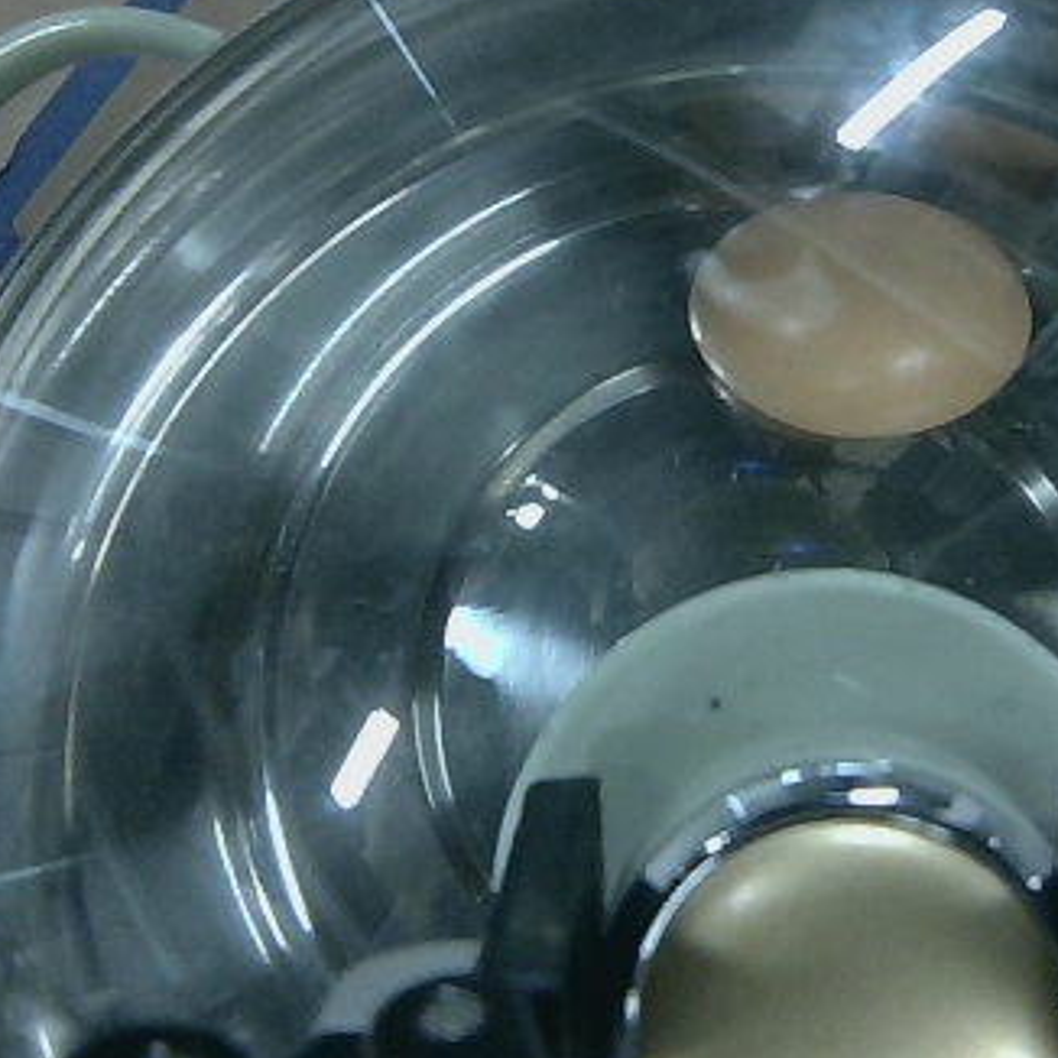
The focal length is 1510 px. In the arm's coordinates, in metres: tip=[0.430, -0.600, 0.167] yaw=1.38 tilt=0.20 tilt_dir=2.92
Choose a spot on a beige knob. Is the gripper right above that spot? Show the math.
Beige knob: pixel (851, 959)
Spot straight below the gripper: (828, 861)
Offset right in the picture ≈ 0.000 m
Offset up in the picture ≈ -0.001 m
Picture right, in the arm's axes = (cos(yaw), sin(yaw)) = (cos(1.38), sin(1.38)) = (0.190, 0.982)
Picture up, in the arm's axes = (-sin(yaw), cos(yaw)) = (-0.982, 0.190)
Move = offset right · picture right + offset up · picture up = 0.000 · (0.190, 0.982) + (-0.001) · (-0.982, 0.190) = (0.001, 0.000) m
Goal = tip + move = (0.430, -0.600) + (0.001, 0.000) = (0.431, -0.600) m
Distance to move = √(0.001² + 0.000²) = 0.001 m
Lined up (within 0.02 m)? 0.001 < 0.02, so yes
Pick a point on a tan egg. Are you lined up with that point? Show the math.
Tan egg: pixel (858, 316)
Spot straight below the gripper: (828, 861)
Offset right in the picture ≈ 0.014 m
Offset up in the picture ≈ 0.067 m
Picture right, in the arm's axes = (cos(yaw), sin(yaw)) = (cos(1.38), sin(1.38)) = (0.190, 0.982)
Picture up, in the arm's axes = (-sin(yaw), cos(yaw)) = (-0.982, 0.190)
Move = offset right · picture right + offset up · picture up = 0.014 · (0.190, 0.982) + 0.067 · (-0.982, 0.190) = (-0.063, 0.026) m
Goal = tip + move = (0.430, -0.600) + (-0.063, 0.026) = (0.367, -0.574) m
Distance to move = √((-0.063)² + 0.026²) = 0.068 m
Lined up (within 0.02 m)? 0.068 ≥ 0.02, so no
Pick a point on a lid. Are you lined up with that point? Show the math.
Lid: pixel (368, 400)
Spot straight below the gripper: (828, 861)
Offset right in the picture ≈ -0.070 m
Offset up in the picture ≈ 0.054 m
Picture right, in the arm's axes = (cos(yaw), sin(yaw)) = (cos(1.38), sin(1.38)) = (0.190, 0.982)
Picture up, in the arm's axes = (-sin(yaw), cos(yaw)) = (-0.982, 0.190)
Move = offset right · picture right + offset up · picture up = -0.070 · (0.190, 0.982) + 0.054 · (-0.982, 0.190) = (-0.066, -0.058) m
Goal = tip + move = (0.430, -0.600) + (-0.066, -0.058) = (0.364, -0.658) m
Distance to move = √((-0.066)² + (-0.058)²) = 0.088 m
Lined up (within 0.02 m)? 0.088 ≥ 0.02, so no
